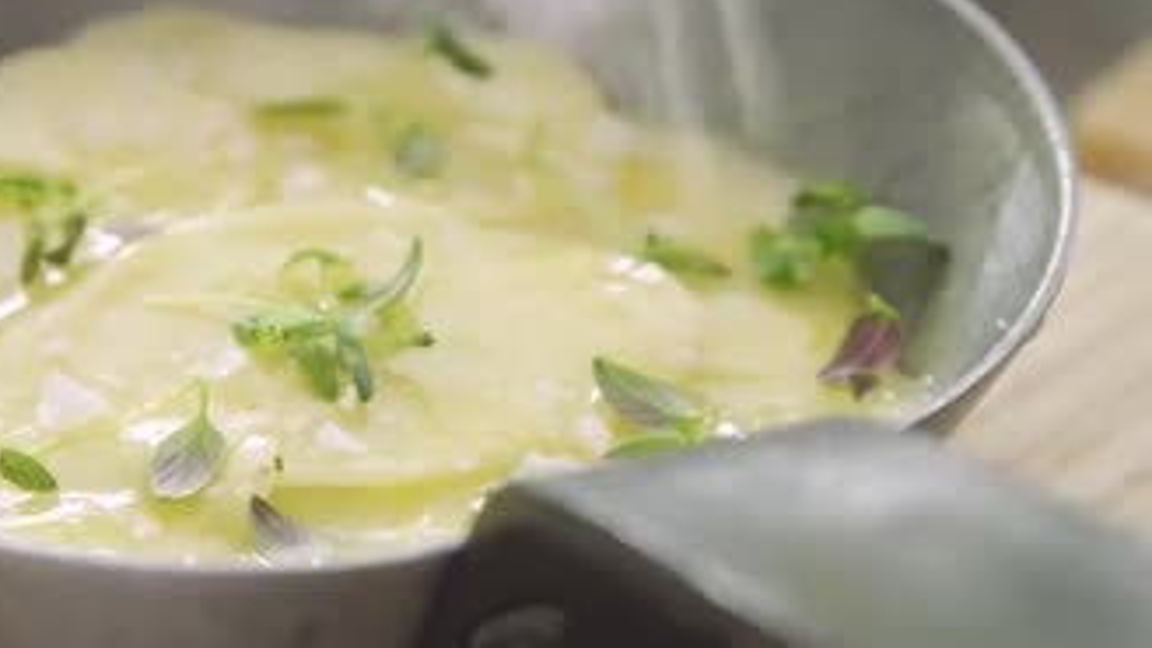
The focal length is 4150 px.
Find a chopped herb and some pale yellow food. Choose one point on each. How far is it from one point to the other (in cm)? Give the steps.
Chopped herb: at (341, 324), depth ≈ 41.9 cm
Pale yellow food: at (229, 253), depth ≈ 44.5 cm
Difference in the image plane ≈ 1.4 cm
Depth difference = 44.5 - 41.9 = 2.6 cm
Straight-line distance = √(difference in the image plane² + depth difference²) = √(1.4² + 2.6²) = 3.0 cm
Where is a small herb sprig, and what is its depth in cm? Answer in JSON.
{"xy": [873, 260], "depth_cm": 46.1}
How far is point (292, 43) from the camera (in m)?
0.504
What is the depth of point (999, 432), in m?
0.475
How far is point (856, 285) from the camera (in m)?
0.459
